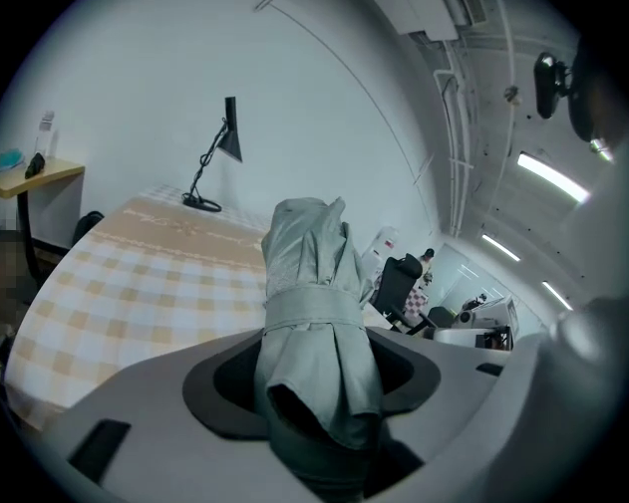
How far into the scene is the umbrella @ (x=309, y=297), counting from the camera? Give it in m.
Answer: 0.091 metres.
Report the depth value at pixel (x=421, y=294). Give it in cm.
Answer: 188.0 centimetres.
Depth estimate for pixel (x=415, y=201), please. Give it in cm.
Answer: 224.4 centimetres.
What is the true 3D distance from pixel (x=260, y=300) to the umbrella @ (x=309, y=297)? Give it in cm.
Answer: 30.0 centimetres.
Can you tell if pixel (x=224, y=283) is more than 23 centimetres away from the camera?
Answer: Yes.
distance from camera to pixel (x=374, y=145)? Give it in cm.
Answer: 126.9 centimetres.
